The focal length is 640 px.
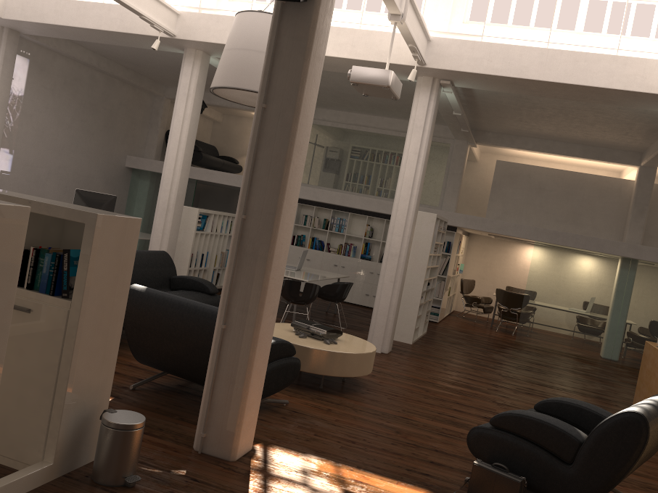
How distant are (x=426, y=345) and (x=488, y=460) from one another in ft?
24.8

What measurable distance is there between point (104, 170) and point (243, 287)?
48.0 feet

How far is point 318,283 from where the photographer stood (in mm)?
18125

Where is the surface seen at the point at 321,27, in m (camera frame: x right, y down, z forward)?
(-0.07, -1.86, 5.46)

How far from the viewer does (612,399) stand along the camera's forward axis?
11183mm

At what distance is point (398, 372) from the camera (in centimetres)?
1022

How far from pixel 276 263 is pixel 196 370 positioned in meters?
1.70

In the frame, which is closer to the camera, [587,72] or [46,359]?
[46,359]

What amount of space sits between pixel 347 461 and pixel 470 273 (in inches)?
628

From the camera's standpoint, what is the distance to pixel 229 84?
8.53 meters

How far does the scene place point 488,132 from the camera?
17282 mm

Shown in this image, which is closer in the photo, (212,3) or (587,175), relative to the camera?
(212,3)

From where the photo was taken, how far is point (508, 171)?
17.7 meters

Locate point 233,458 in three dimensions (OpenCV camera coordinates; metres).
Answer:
(-0.81, 1.80, 5.49)

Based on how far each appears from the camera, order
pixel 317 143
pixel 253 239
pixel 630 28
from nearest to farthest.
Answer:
pixel 253 239
pixel 630 28
pixel 317 143

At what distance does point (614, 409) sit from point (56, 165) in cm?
1417

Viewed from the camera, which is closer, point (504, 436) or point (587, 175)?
point (504, 436)

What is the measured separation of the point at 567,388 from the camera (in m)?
11.5

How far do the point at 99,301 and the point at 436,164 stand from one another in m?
14.2

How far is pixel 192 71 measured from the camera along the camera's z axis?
41.9ft

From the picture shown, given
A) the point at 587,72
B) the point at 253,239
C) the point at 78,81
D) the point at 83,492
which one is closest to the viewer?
the point at 83,492

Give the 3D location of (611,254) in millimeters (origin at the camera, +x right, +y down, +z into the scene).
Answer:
(6885, 185, 15508)

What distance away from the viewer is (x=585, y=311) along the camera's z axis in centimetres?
1604
